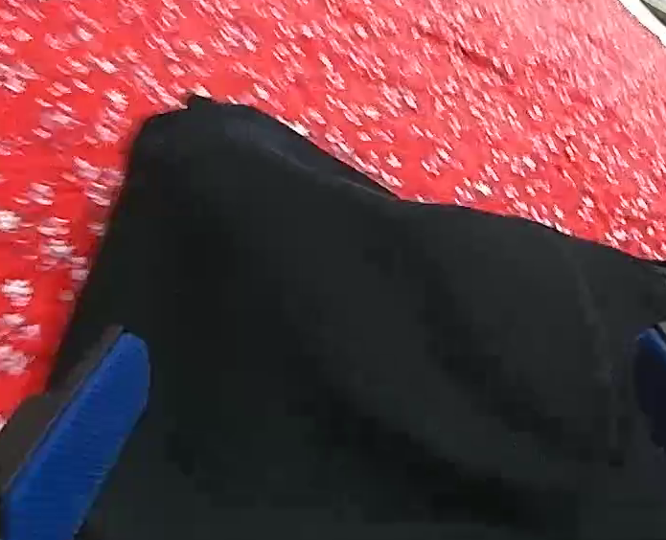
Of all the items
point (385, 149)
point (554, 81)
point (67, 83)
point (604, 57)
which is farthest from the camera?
point (604, 57)

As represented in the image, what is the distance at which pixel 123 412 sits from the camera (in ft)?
0.317

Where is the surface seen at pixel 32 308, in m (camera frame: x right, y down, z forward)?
(-0.116, 0.019, 0.205)

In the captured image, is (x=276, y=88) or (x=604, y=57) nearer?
(x=276, y=88)

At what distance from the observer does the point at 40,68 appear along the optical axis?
0.967ft

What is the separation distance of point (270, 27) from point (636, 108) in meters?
0.465

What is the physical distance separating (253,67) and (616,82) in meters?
0.522

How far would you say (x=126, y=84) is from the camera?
0.315 metres

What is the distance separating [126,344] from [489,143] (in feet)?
1.226

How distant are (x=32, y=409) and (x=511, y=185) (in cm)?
36.4

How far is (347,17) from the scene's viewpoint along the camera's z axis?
500 millimetres

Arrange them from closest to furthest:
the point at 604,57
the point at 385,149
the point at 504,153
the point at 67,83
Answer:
the point at 67,83 → the point at 385,149 → the point at 504,153 → the point at 604,57

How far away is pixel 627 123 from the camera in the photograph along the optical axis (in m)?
0.576

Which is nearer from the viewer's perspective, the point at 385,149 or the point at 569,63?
the point at 385,149

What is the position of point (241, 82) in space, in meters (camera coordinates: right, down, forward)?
(-0.060, -0.117, 0.357)

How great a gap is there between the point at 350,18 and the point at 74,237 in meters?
0.364

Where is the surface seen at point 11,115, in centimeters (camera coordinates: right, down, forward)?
(-16.9, -7.2, 26.4)

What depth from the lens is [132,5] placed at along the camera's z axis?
1.225ft

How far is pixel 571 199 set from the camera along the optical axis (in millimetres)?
411

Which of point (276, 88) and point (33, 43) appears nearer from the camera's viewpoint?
point (33, 43)

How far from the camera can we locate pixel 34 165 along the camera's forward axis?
25.0 cm

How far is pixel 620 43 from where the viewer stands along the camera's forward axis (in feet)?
2.724

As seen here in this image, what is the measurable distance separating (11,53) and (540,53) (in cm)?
56.1
